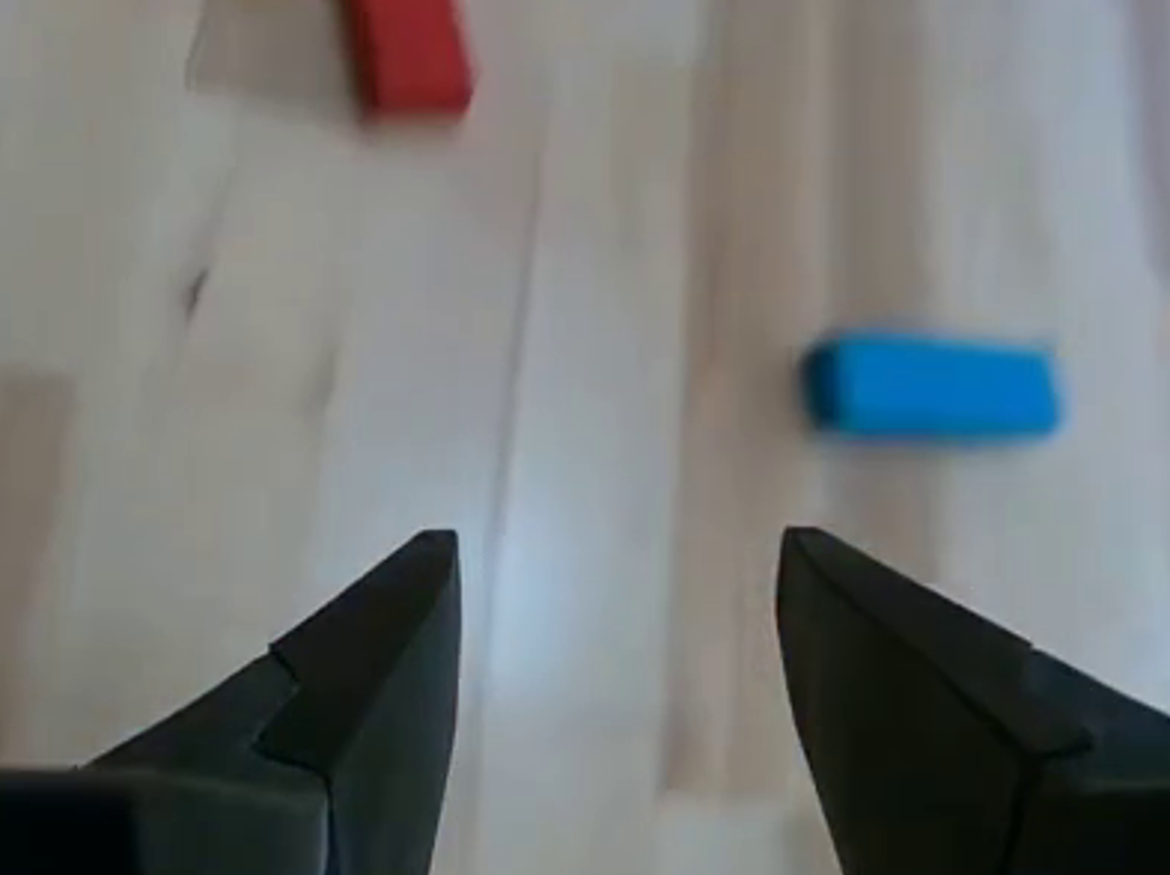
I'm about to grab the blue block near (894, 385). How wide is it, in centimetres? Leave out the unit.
2.7
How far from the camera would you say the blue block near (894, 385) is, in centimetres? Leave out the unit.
25.6
